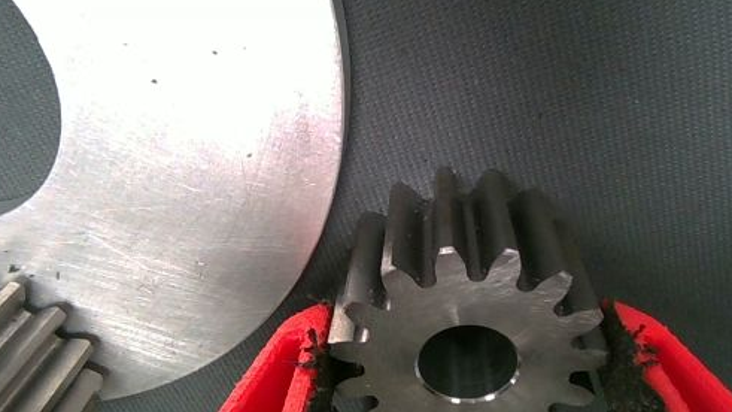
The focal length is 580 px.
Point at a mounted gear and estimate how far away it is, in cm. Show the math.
Position in the image: (467, 315)
Edge pixels: (348, 277), (604, 349)
Span in pixels = √((604 - 348)² + (349 - 277)²) = 266 px
Physical span ≈ 3.9 cm
Depth = focal length × physical span / span in pixels = 580 × 3.9 / 266 = 8.5 cm
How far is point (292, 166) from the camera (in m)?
0.091
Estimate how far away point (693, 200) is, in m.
0.100
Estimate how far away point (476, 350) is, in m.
0.092
